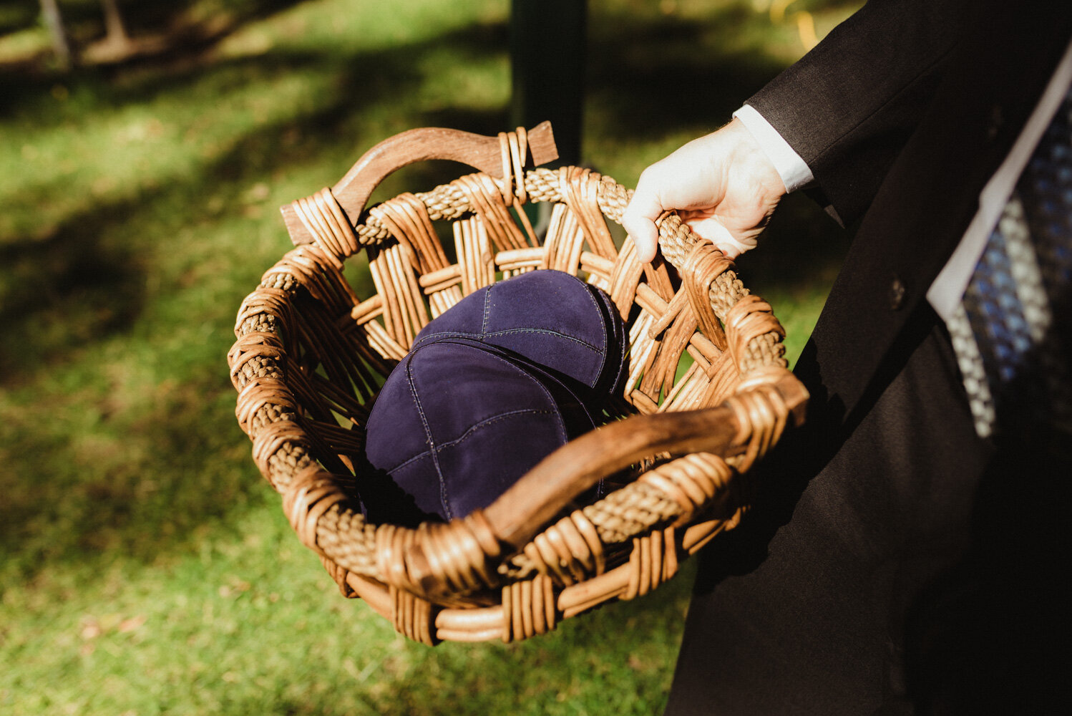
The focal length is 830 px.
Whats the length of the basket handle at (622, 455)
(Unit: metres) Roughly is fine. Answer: Looks like 0.20 m.
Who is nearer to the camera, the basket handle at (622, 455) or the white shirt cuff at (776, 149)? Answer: The basket handle, by the look of it.
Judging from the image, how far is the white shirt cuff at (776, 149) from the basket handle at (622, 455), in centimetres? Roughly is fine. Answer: About 32 cm.
